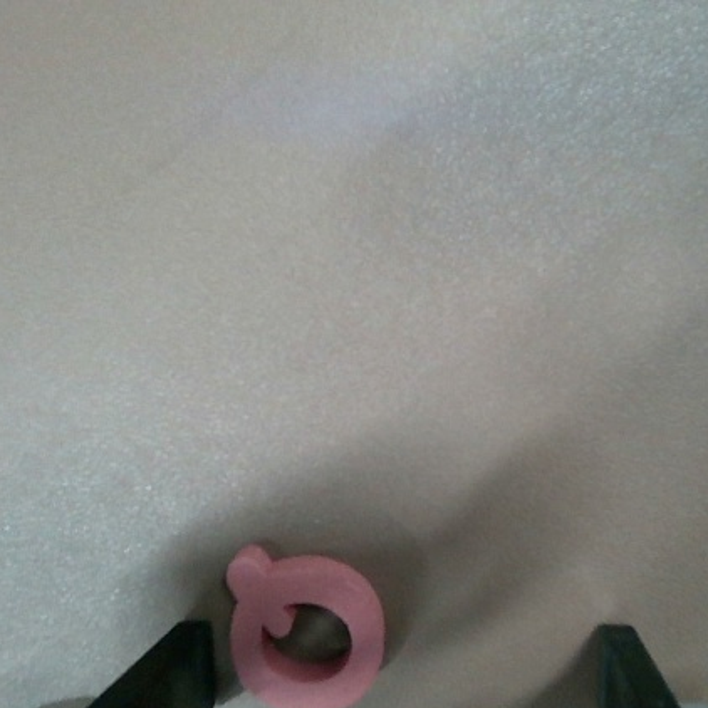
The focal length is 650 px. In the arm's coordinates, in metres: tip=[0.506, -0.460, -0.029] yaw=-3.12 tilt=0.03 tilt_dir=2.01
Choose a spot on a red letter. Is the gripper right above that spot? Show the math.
Red letter: pixel (306, 631)
Going straight down, the gripper lands at: (407, 655)
Gap right in the picture ≈ -0.021 m
Gap up in the picture ≈ 0.018 m
Picture right, in the arm's axes = (cos(yaw), sin(yaw)) = (cos(-3.12), sin(-3.12)) = (-1.000, -0.022)
Picture up, in the arm's axes = (-sin(yaw), cos(yaw)) = (0.022, -1.000)
Move = gap right × picture right + gap up × picture up = -0.021 × (-1.000, -0.022) + 0.018 × (0.022, -1.000) = (0.021, -0.018) m
New position = tip + move = (0.506, -0.460) + (0.021, -0.018) = (0.527, -0.478) m
Distance to move = √(0.021² + (-0.018)²) = 0.028 m
Lined up (within 0.02 m)? 0.028 ≥ 0.02, so no
